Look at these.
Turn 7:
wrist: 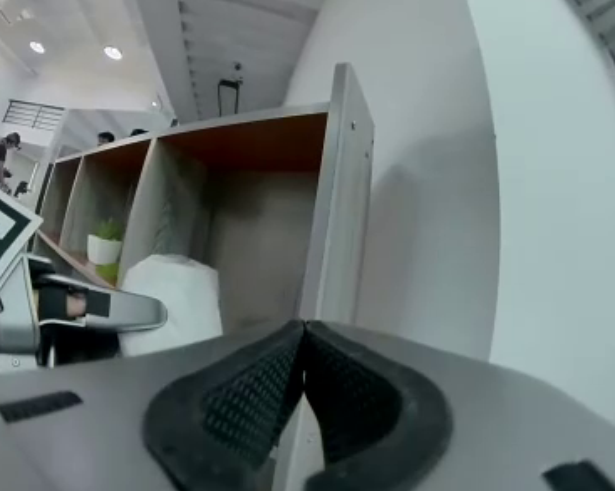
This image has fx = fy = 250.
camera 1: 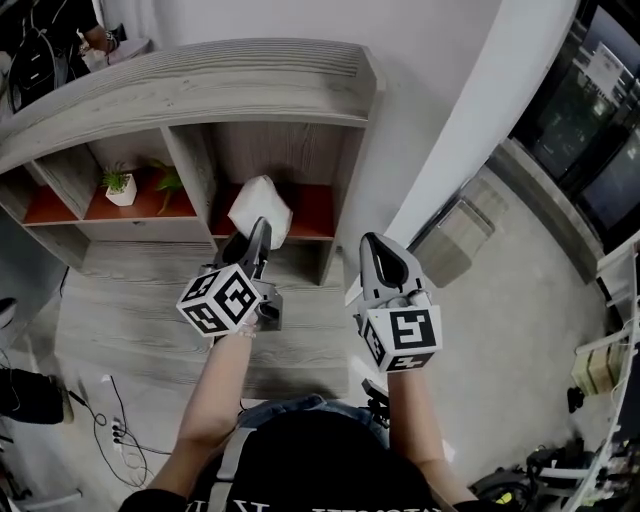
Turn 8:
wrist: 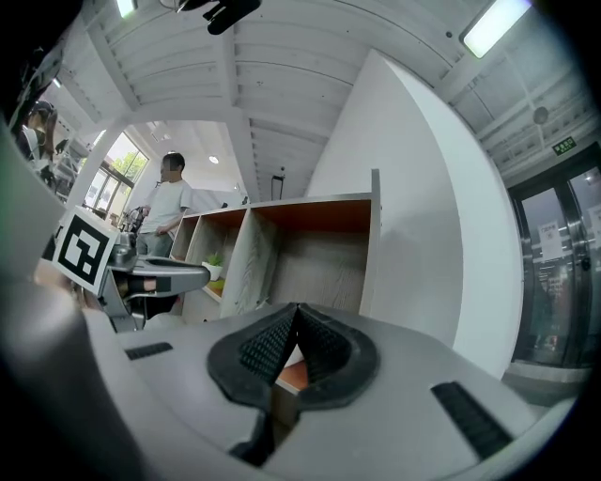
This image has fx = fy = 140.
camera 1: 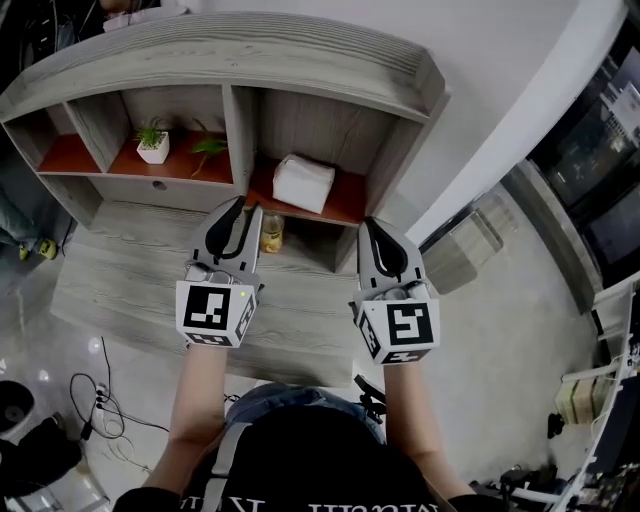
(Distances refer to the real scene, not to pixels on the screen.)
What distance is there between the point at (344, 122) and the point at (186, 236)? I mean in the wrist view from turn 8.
about 57.4 inches
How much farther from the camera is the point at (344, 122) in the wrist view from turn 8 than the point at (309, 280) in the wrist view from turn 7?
33.2 inches
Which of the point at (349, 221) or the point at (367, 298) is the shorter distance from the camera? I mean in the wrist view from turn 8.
the point at (367, 298)
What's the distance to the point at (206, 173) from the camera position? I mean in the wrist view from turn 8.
about 183.2 inches
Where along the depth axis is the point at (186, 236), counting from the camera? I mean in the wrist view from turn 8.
about 25.1 inches
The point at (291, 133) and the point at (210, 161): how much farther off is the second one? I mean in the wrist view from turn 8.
about 111.5 inches
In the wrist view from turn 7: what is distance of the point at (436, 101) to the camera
about 10.0 inches
